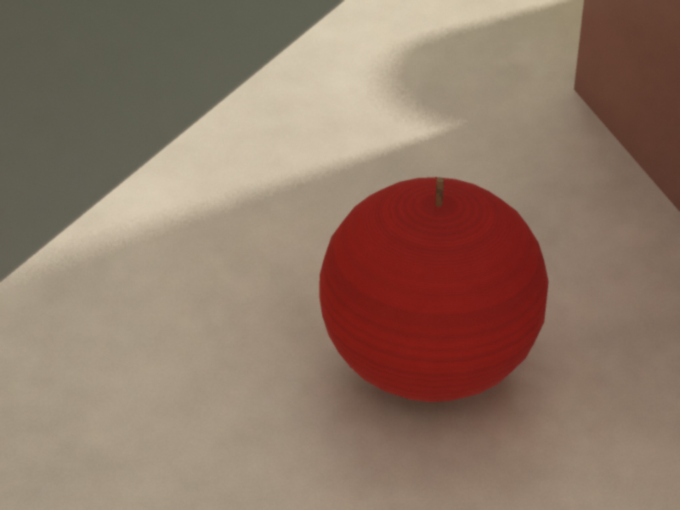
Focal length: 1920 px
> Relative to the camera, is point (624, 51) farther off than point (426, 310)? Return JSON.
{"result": true}
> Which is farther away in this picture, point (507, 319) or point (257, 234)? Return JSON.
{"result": "point (257, 234)"}
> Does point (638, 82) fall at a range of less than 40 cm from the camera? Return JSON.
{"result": false}
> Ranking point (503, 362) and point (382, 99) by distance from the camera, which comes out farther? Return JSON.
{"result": "point (382, 99)"}
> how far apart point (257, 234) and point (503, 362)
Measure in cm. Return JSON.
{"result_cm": 14.2}
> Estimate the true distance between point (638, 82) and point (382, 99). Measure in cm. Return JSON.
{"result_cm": 11.3}
